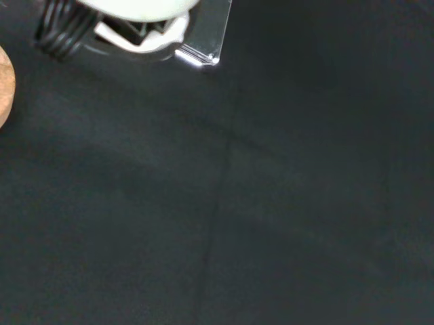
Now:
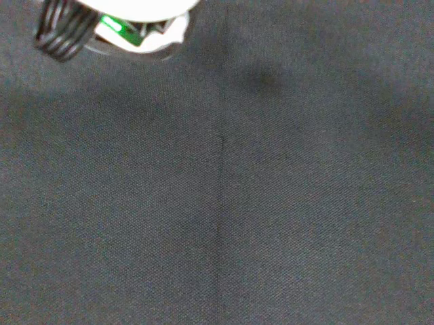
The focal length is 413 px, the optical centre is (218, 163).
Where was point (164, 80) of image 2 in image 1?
[197, 165]
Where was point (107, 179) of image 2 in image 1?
[166, 209]
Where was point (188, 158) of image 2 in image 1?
[202, 207]
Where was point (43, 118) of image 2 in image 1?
[142, 172]
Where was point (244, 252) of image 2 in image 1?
[218, 257]
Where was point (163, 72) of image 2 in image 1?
[197, 160]
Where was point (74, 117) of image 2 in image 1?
[156, 175]
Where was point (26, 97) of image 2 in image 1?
[135, 159]
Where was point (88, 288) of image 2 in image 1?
[153, 259]
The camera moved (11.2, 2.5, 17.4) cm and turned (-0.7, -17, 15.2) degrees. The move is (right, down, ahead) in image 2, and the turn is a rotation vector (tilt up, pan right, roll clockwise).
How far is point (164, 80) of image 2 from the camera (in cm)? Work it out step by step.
In image 1: (197, 165)
Lens distortion: small
With the camera's turn undone = (197, 165) rotated by (0.7, 17, -15.2) degrees = (321, 149)
Disparity in x = 321 - 164 = 157 px
Pixels from centre = 321 - 218 = 103 px
Depth = (focal length * move right - pixels from centre * move ahead) / disparity = (413 * 11.2 - 103 * 17.4) / 157 = (4625.6 - 1792.2) / 157 = 2833.4 / 157 = 18.0 cm
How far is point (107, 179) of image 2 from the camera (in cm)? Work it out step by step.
In image 1: (166, 209)
Lens distortion: small
With the camera's turn undone = (166, 209) rotated by (0.7, 17, -15.2) degrees = (302, 200)
Disparity in x = 302 - 107 = 195 px
Pixels from centre = 302 - 218 = 84 px
Depth = (focal length * move right - pixels from centre * move ahead) / disparity = (413 * 11.2 - 84 * 17.4) / 195 = (4625.6 - 1461.6) / 195 = 3164 / 195 = 16.2 cm
